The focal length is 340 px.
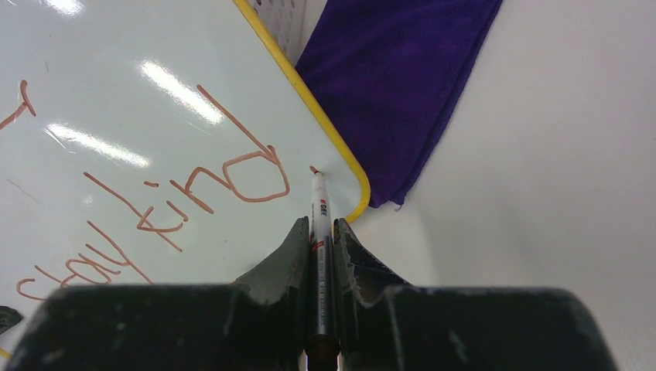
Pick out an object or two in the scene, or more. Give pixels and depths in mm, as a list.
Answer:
- slim red-tipped marker (318, 209): 155 mm
- whiteboard (115, 100): 186 mm

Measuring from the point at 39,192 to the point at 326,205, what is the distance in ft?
0.666

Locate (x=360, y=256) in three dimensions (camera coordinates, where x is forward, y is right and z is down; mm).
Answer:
(99, 10, 21)

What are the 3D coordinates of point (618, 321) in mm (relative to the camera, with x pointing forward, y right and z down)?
(156, 138, 63)

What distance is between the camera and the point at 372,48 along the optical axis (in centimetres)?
27.1

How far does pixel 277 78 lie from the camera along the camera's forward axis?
0.180 metres

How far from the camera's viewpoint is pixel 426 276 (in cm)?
20.6

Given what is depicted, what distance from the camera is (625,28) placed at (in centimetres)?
19.6

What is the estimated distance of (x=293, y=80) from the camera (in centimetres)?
18.1

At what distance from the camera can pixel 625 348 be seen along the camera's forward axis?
0.153 m

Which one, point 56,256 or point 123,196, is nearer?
point 123,196

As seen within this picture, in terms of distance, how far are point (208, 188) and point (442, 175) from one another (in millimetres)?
152

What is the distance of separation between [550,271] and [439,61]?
0.154 metres

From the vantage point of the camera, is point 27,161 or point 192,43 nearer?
point 192,43

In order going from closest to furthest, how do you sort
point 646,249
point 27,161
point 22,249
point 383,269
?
point 383,269 < point 646,249 < point 27,161 < point 22,249

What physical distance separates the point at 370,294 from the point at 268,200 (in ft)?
0.484

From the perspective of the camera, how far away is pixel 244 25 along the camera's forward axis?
6.59 inches

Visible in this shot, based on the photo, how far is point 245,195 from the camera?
210mm
